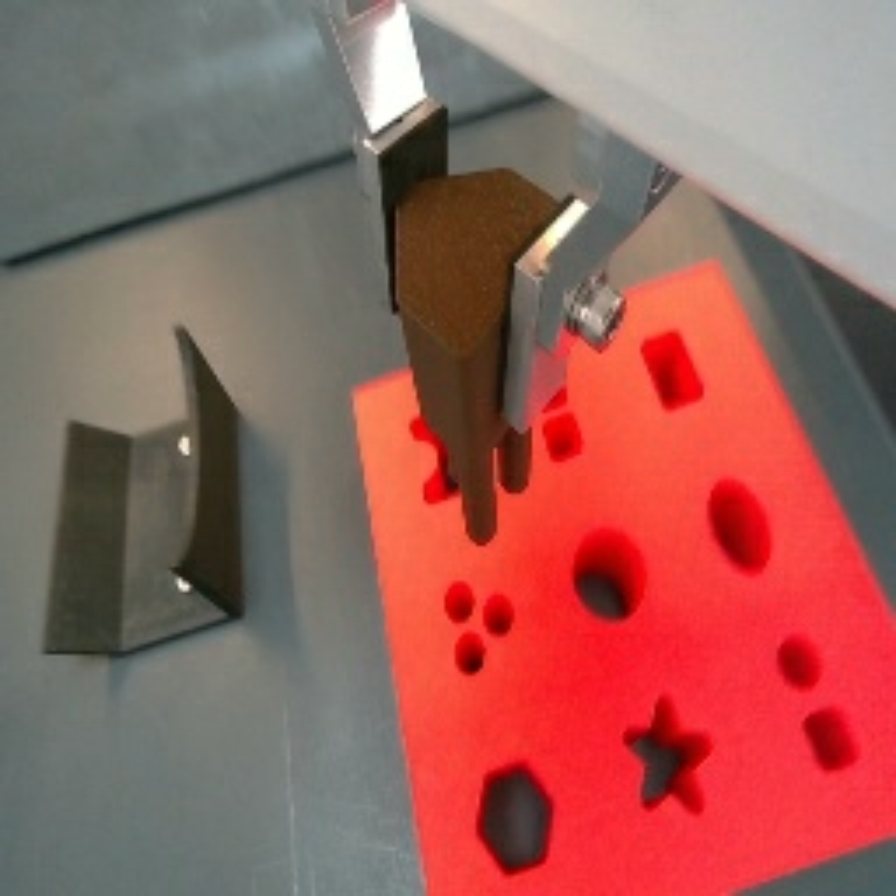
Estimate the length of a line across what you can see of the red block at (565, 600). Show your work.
True span ≈ 22.9 cm
Edges: (390, 628), (864, 555)
Apparent span = √((864 - 390)² + (628 - 555)²) = 480 px
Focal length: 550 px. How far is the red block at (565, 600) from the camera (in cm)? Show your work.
Distance from the camera = focal length · true span / apparent span = 550 · 22.9 / 480 = 26.2 cm
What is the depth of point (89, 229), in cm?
47.7
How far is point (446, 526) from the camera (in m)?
0.29
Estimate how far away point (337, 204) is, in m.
0.45
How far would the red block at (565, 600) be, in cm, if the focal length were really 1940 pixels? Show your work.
Distance from the camera = focal length · true span / apparent span = 1940 · 22.9 / 480 = 92.6 cm
